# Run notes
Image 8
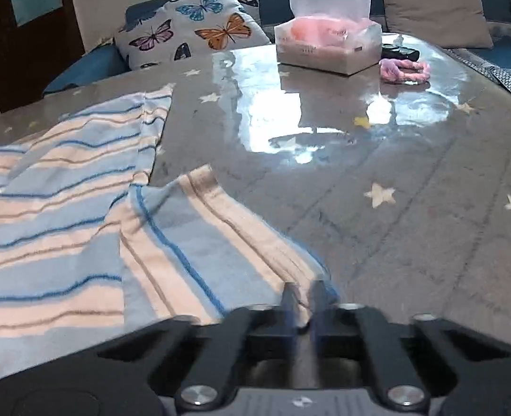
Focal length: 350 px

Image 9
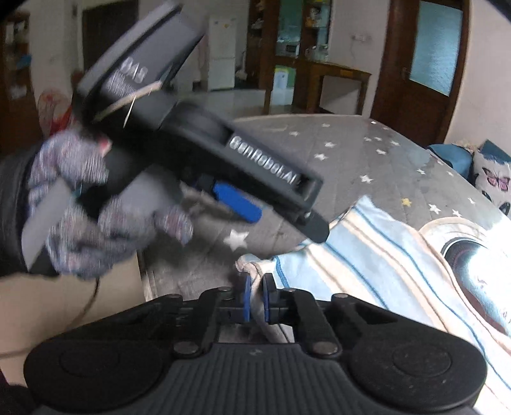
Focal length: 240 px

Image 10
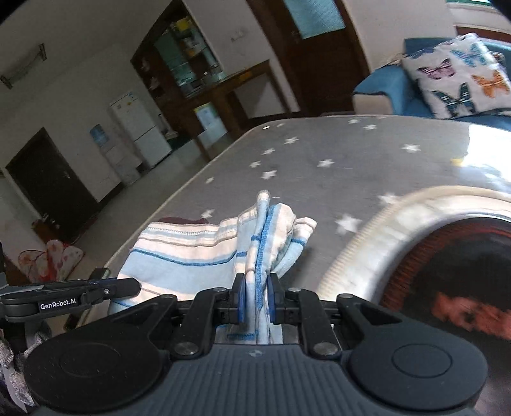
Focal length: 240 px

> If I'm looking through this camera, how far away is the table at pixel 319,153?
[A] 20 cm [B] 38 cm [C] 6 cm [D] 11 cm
B
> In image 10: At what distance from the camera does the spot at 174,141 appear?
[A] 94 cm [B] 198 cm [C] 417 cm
C
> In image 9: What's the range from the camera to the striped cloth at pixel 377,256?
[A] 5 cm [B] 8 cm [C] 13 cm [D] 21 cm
D
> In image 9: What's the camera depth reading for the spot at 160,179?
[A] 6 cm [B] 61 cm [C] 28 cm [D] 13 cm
D
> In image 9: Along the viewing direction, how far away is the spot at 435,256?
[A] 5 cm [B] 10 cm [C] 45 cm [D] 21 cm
D
